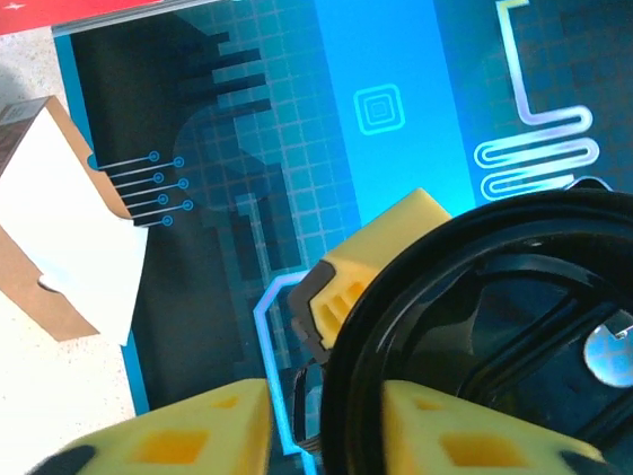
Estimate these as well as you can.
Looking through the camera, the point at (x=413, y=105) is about seventy-two centimetres away.
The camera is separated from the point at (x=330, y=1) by seventy-three centimetres.
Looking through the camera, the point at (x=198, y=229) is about seventy-three centimetres away.
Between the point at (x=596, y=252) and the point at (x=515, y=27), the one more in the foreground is the point at (x=596, y=252).
